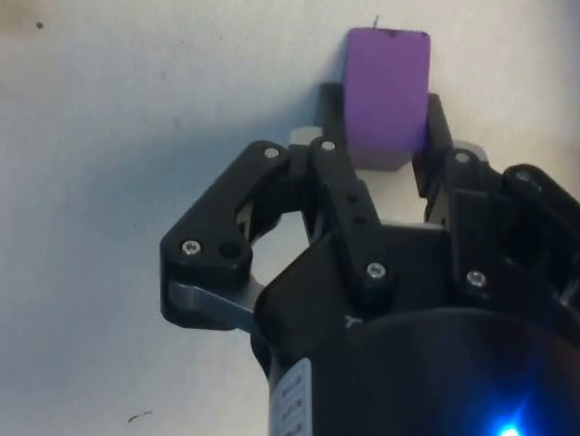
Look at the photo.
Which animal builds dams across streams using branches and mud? A beaver
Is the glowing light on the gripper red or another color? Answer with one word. Blue
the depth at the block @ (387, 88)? ~23.3 cm
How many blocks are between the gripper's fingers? Just one block
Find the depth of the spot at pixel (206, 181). ~27.0 cm
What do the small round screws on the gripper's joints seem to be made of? The screws seem to be made of metal.
